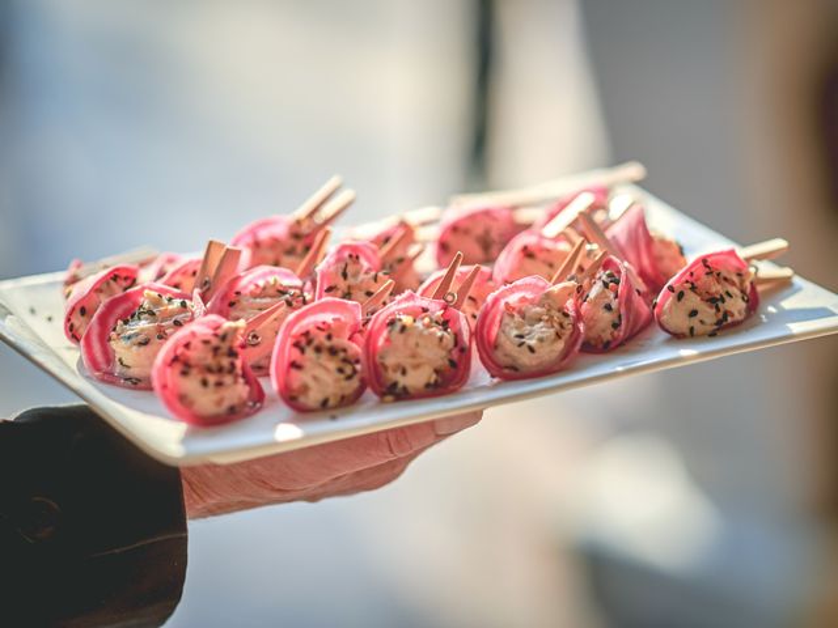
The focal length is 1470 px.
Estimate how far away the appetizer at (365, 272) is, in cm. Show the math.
Endpoints: (314, 298), (404, 234)
Physical size ≈ 5.2 cm
Size in pixels = √((404 - 314)² + (298 - 234)²) = 110 px
Depth = focal length · physical size / size in pixels = 1470 · 5.2 / 110 = 69.5 cm
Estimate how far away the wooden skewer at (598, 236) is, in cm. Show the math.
Endpoints: (582, 211), (623, 261)
Physical size ≈ 3.1 cm
Size in pixels = √((623 - 582)² + (261 - 211)²) = 65 px
Depth = focal length · physical size / size in pixels = 1470 · 3.1 / 65 = 70.1 cm
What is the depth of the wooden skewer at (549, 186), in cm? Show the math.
Endpoints: (451, 206), (645, 167)
Physical size ≈ 11.3 cm
Size in pixels = √((645 - 451)² + (206 - 167)²) = 198 px
Depth = focal length · physical size / size in pixels = 1470 · 11.3 / 198 = 83.9 cm
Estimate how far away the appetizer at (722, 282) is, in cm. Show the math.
Endpoints: (654, 306), (792, 276)
Physical size ≈ 6.5 cm
Size in pixels = √((792 - 654)² + (306 - 276)²) = 141 px
Depth = focal length · physical size / size in pixels = 1470 · 6.5 / 141 = 67.8 cm
